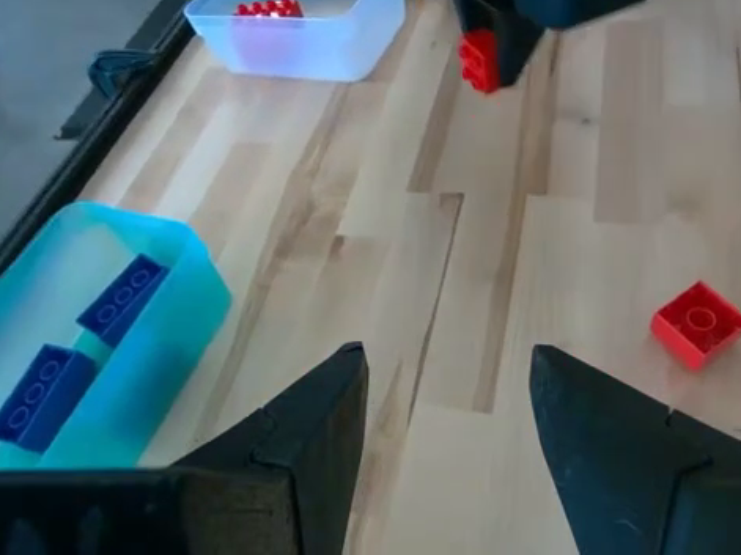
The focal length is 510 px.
The gap from the gripper tips to the long blue block at pixel (58, 376) is around 315 millimetres.
Depth-wise, along the approach, the teal bin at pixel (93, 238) lies in front of the fingers by 255 millimetres.
The forward offset of the red block at pixel (699, 324) from the gripper's fingertips along the gripper's pointing direction is 142 millimetres.
The horizontal offset in the image from the tool tip to the red block at pixel (699, 324) is 142 millimetres to the right.
To center on the teal bin, the arm must translate left.
